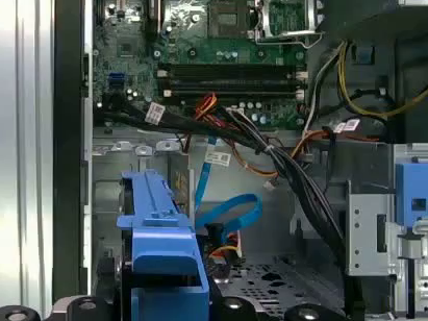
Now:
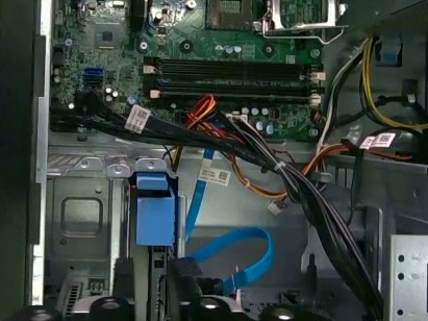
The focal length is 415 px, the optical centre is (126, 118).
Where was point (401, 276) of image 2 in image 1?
[357, 225]
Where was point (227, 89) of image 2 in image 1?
[227, 87]
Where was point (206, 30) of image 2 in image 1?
[208, 39]
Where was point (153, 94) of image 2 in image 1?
[166, 93]
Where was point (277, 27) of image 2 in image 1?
[267, 35]
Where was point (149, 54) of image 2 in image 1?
[162, 61]
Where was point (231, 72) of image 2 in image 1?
[230, 73]
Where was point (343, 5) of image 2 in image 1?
[320, 16]
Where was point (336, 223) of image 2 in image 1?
[315, 192]
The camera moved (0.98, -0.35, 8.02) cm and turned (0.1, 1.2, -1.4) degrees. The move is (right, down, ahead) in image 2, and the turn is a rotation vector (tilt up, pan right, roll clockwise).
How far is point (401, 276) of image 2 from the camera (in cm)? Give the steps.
Match in image 1: (357, 225)
Lens distortion: too large to triangulate
Depth: about 22.7 cm
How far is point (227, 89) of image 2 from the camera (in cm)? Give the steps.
Match in image 1: (227, 87)
Lens distortion: small
Without the rotation = (227, 87) rotated by (-0.1, -1.2, 1.4) degrees = (219, 90)
Parallax in x = 219 - 227 = -8 px, too small to triangulate
Depth: about 36.3 cm
